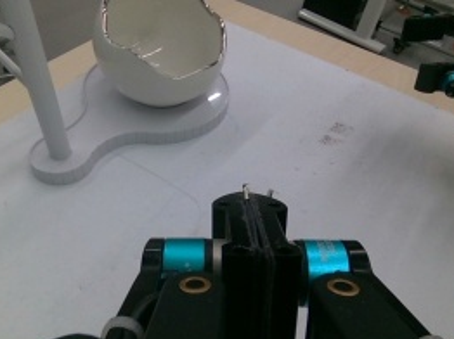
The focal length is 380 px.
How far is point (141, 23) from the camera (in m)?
0.392
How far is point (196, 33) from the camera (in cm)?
41.2
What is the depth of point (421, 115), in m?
0.473
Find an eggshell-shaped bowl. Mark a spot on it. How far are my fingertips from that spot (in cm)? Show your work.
Where the fingertips would meet: pixel (241, 232), depth ≈ 11.4 cm
Eggshell-shaped bowl: pixel (160, 40), depth ≈ 42.0 cm
Forward = object depth − fingertip depth = 42.0 − 11.4 = 30.6 cm
Right of the fingertips ≈ -6.5 cm
Down from the fingertips ≈ -19.5 cm
Straight-line distance = √(forward² + right² + down²) = √(30.6² + (-6.5)² + (-19.5)²) = 36.9 cm
